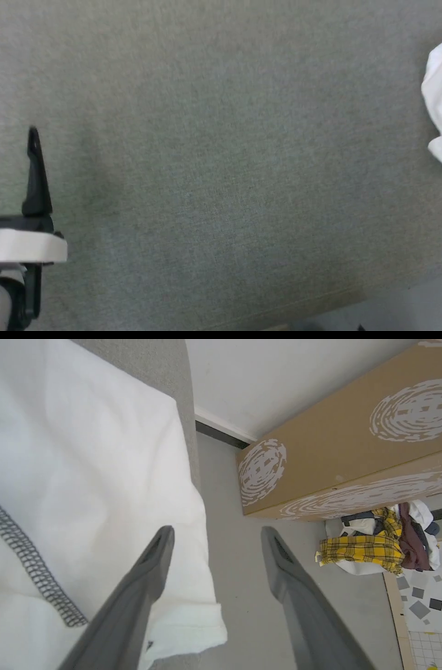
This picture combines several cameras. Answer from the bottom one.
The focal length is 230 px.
How far is the spot at pixel (x=139, y=385) from me, looking through this camera?
Answer: 23cm
How far is the spot at pixel (x=297, y=363) from me, looking through this camera?
Answer: 59cm
How far is the spot at pixel (x=132, y=589) from me, looking through this camera?
Answer: 7cm
How far is the spot at pixel (x=115, y=580) from me, looking through this camera?
Answer: 16cm
How far is the spot at pixel (x=161, y=503) from me, looking through this camera?
Answer: 21cm
How far is the spot at pixel (x=39, y=378) from me, looking through this camera?
Answer: 16cm
How far into the scene is the spot at pixel (x=153, y=448), counting from the camera?
Answer: 22cm
